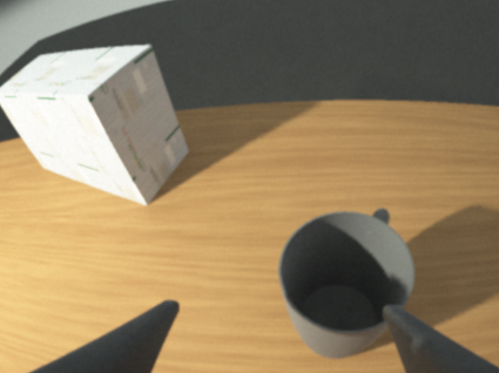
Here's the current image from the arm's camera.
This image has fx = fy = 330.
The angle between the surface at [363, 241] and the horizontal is 88°.
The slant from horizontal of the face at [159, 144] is 90°.
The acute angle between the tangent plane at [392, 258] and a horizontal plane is 88°.
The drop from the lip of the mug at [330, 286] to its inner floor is 9 centimetres.
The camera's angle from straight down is 43°.
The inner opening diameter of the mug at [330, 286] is 7 centimetres.
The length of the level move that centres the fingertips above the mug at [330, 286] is 5 centimetres.
